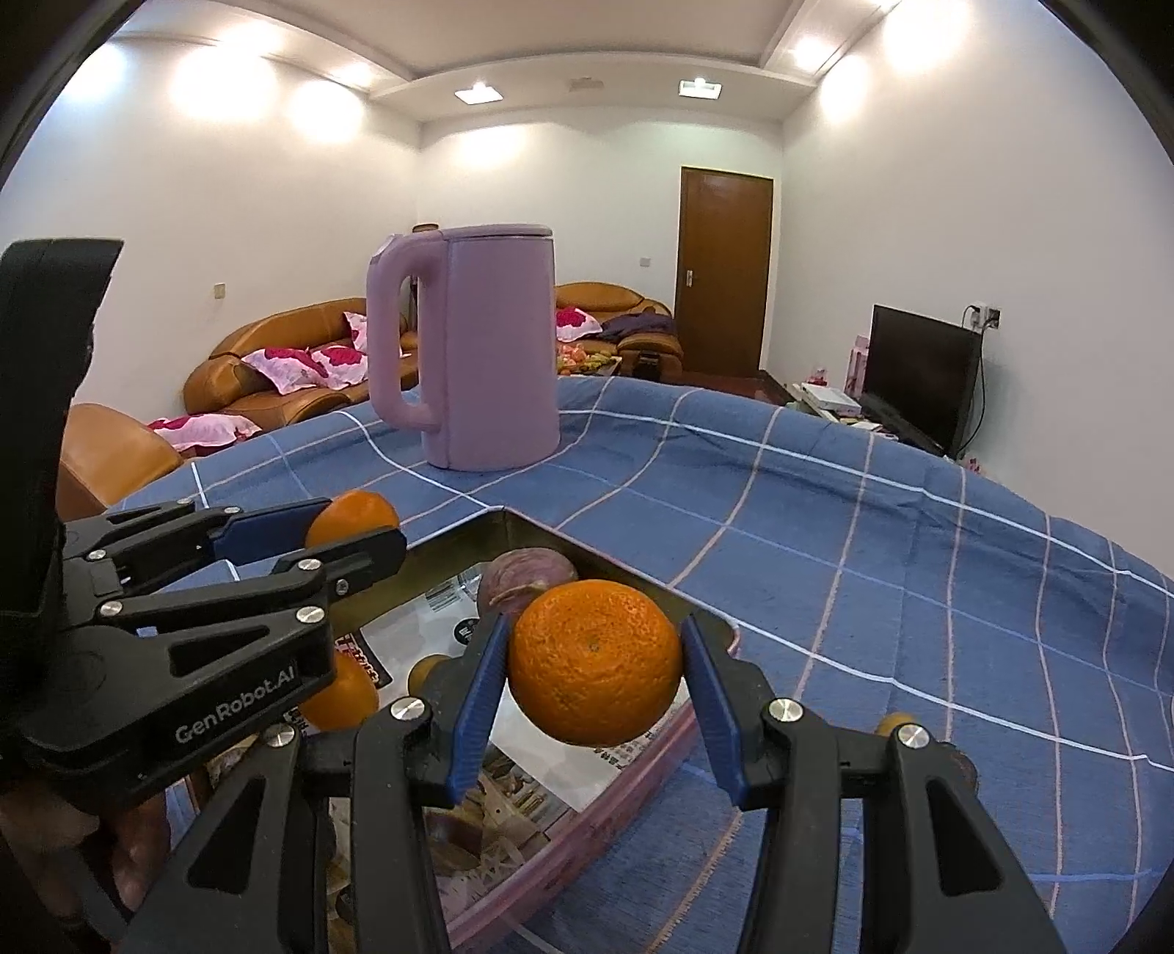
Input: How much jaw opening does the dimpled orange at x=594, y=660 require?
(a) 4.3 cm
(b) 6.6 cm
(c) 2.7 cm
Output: (a) 4.3 cm
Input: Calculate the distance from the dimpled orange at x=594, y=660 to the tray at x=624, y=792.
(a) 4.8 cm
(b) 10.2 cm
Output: (a) 4.8 cm
